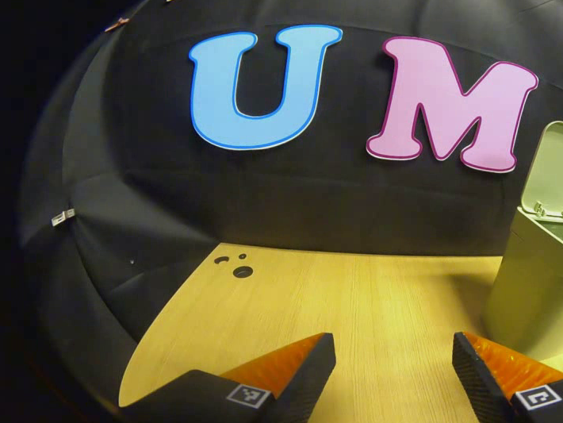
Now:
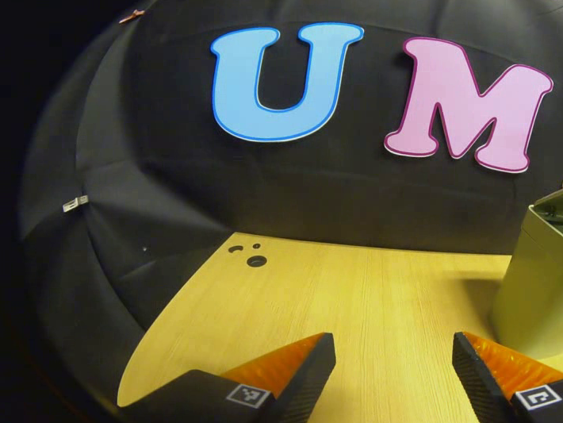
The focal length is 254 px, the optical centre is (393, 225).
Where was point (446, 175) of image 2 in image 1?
[431, 178]
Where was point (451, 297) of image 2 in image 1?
[442, 301]
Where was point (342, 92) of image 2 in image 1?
[322, 96]
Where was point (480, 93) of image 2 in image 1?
[464, 92]
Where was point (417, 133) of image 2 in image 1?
[400, 136]
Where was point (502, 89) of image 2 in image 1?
[486, 87]
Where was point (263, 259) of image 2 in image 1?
[250, 270]
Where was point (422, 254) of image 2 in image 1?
[410, 258]
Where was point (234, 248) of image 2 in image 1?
[220, 259]
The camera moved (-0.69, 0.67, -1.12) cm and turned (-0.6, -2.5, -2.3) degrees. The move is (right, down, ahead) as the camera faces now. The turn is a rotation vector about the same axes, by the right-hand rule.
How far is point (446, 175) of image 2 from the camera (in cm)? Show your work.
Match in image 1: (431, 178)
Lens distortion: too large to triangulate
Estimated depth ≈ 56.5 cm
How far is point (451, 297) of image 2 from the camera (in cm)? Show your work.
Match in image 1: (442, 301)
Lens distortion: too large to triangulate
Estimated depth ≈ 57.4 cm
